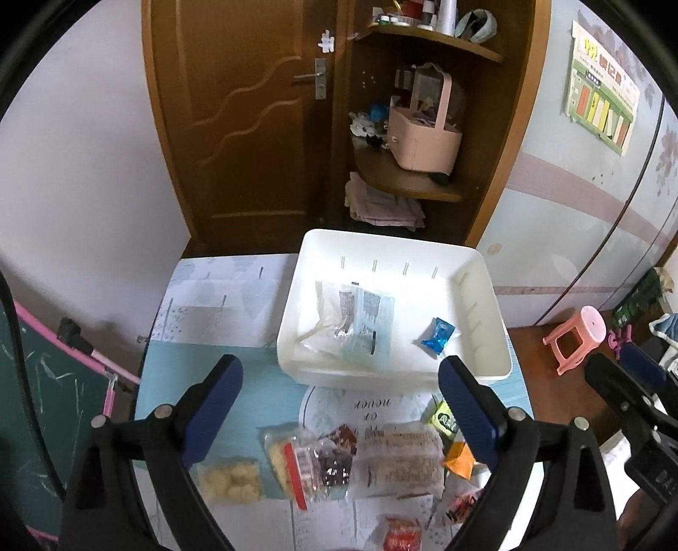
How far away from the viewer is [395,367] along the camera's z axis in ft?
1.248

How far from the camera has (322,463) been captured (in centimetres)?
26.0

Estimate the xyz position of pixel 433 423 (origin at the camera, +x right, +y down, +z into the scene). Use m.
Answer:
(0.134, 0.189, 0.309)

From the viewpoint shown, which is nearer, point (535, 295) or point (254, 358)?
point (254, 358)

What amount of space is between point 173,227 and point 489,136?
1.472m

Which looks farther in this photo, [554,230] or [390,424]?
[554,230]

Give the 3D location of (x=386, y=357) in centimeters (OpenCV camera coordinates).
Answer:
(7.3, 10.5, 37.4)

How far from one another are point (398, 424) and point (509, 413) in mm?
302

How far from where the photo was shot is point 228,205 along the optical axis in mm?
1309

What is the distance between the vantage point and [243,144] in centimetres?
103.6

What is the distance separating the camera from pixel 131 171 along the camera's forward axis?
2.543ft

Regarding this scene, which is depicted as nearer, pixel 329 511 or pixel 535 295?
pixel 329 511

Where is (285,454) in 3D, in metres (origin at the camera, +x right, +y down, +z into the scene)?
(-0.061, 0.198, 0.259)

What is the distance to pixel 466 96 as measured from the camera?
0.507 metres

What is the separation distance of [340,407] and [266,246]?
4.325 feet

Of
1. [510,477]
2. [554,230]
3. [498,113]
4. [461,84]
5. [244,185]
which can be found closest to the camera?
[510,477]

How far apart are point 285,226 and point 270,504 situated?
4.538 feet

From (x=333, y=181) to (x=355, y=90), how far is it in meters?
0.468

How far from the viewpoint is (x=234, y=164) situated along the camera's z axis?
1.117m

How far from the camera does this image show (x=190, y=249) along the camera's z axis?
4.588ft

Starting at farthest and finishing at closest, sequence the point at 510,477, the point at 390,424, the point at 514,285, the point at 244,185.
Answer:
the point at 244,185
the point at 514,285
the point at 390,424
the point at 510,477

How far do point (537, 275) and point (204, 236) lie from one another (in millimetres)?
1791

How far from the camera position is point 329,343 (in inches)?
14.41
